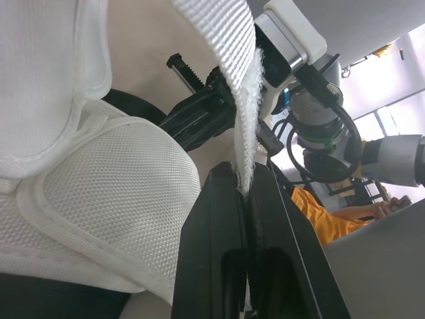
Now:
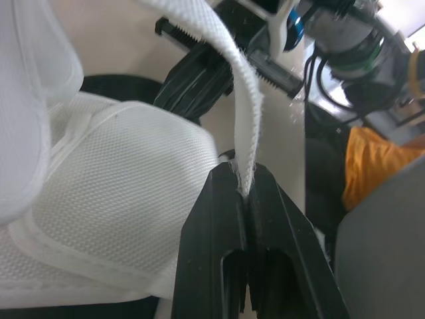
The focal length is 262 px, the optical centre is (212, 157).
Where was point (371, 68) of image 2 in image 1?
[330, 145]
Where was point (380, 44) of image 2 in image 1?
[341, 129]
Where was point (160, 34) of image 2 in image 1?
[170, 67]
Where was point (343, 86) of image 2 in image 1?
[304, 153]
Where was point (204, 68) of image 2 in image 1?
[206, 112]
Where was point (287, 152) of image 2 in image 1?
hidden
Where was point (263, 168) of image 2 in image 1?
on the gripper
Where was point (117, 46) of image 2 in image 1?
[127, 66]
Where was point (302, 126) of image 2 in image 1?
hidden
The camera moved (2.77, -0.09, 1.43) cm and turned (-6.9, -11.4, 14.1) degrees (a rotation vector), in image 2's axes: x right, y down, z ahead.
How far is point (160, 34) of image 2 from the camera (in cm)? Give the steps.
Match in image 1: (170, 67)
Lens distortion: small
Corrected for the turn = (170, 67) rotated by (6.9, 11.4, -14.1) degrees = (196, 40)
Disparity in x = 196 - 160 = 36 px
Pixels from centre = 196 - 212 = -16 px
Depth = (focal length × move right - pixels from centre × move ahead) / disparity = (262 × 2.77 - (-16) × 1.43) / 36 = (725.74 - (-22.88)) / 36 = 748.62 / 36 = 20.8 cm
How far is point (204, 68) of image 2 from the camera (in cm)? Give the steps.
Match in image 1: (206, 112)
Lens distortion: small
Corrected for the turn = (206, 112) rotated by (6.9, 11.4, -14.1) degrees = (243, 75)
Disparity in x = 243 - 204 = 39 px
Pixels from centre = 243 - 212 = 31 px
Depth = (focal length × move right - pixels from centre × move ahead) / disparity = (262 × 2.77 - 31 × 1.43) / 39 = (725.74 - 44.33) / 39 = 681.41 / 39 = 17.5 cm
